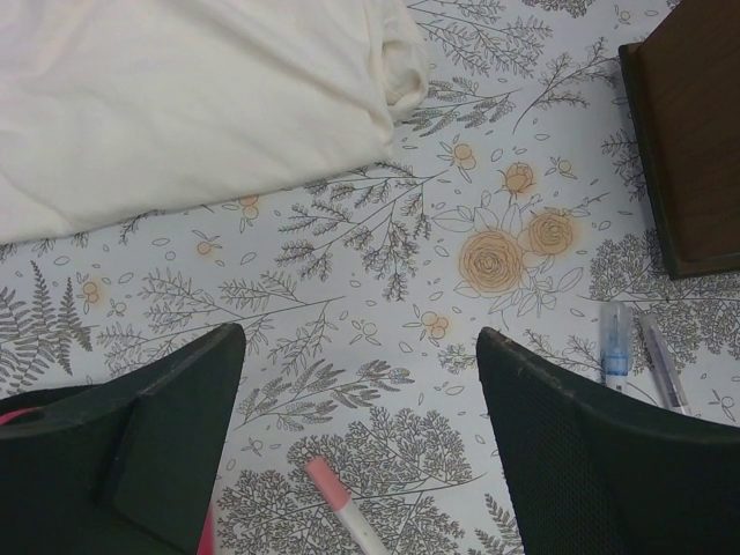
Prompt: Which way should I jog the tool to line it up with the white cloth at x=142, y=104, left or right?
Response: Left.

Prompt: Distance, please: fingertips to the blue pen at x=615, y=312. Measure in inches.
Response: 7.4 inches.

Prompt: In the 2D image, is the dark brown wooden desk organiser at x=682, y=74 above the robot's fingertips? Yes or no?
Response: Yes.

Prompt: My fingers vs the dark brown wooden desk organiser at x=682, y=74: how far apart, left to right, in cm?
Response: 17.0 centimeters to the right.

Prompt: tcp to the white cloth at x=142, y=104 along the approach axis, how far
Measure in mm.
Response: 178 millimeters.

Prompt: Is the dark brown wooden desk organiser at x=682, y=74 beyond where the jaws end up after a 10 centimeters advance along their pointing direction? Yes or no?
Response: Yes.

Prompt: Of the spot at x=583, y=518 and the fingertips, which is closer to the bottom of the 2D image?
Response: The spot at x=583, y=518.

